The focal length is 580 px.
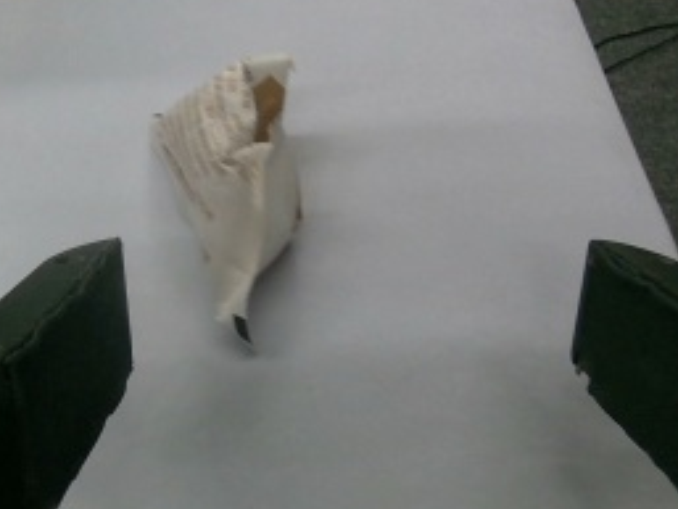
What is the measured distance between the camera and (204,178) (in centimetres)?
10.8

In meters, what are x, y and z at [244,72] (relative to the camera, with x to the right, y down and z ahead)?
(-0.020, -0.038, 0.117)

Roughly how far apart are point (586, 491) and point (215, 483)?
6.8 cm

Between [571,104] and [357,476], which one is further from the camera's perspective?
[571,104]

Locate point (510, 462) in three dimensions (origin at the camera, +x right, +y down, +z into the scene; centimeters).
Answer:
(3.1, 3.8, 10.9)

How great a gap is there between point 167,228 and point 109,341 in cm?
5.6

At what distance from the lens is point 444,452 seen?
0.360 feet

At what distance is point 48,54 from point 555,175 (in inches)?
5.58

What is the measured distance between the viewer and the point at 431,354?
4.66 inches

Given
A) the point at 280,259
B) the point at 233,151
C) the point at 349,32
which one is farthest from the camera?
the point at 349,32

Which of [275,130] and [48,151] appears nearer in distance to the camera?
[275,130]

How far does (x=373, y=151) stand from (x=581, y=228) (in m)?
0.05

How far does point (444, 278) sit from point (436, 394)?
0.03m

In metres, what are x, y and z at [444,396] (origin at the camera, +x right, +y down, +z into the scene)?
(0.020, 0.028, 0.115)

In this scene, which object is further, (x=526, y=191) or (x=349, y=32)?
(x=349, y=32)

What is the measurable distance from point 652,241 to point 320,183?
7.5 centimetres

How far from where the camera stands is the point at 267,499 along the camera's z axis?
4.17 inches

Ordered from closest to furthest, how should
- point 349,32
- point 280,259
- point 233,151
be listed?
point 233,151 → point 280,259 → point 349,32

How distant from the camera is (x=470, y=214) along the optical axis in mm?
133

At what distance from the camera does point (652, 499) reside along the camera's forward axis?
0.11 metres

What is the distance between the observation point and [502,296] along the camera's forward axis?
12.4cm

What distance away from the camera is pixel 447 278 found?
0.13m

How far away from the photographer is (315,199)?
0.445ft
